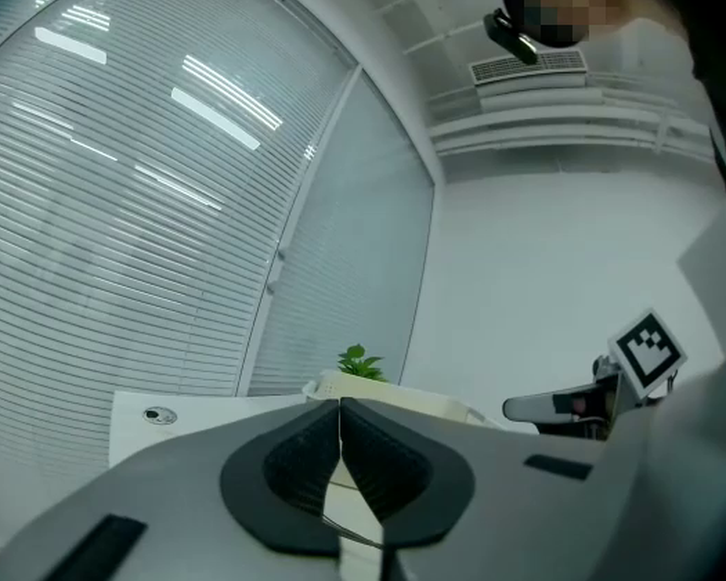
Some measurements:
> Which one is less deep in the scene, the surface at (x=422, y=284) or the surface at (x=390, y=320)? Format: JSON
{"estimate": "surface at (x=390, y=320)"}
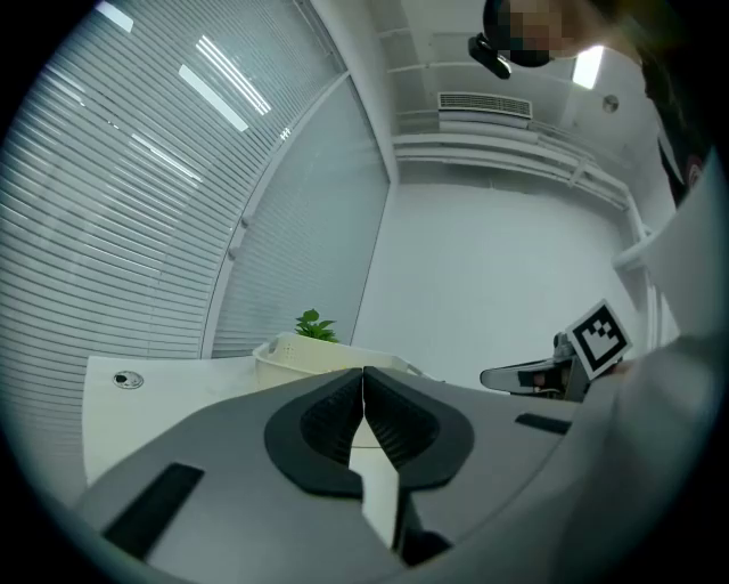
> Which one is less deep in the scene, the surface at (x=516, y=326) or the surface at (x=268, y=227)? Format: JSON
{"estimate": "surface at (x=268, y=227)"}
